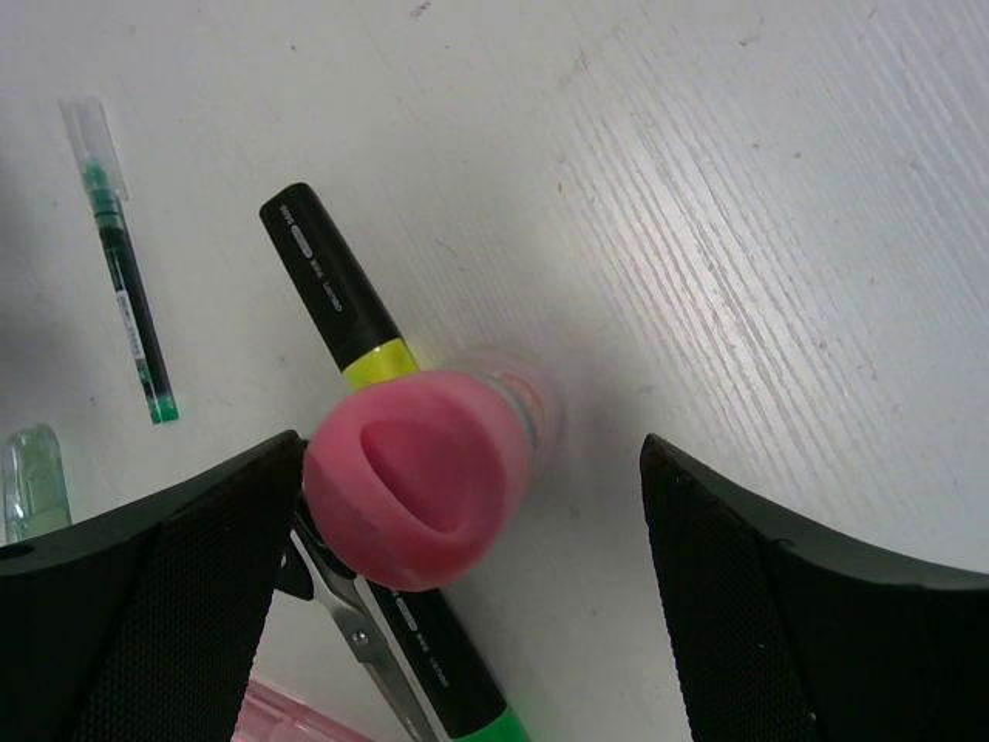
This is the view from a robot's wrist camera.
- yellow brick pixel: not in view
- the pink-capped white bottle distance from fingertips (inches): 1.5
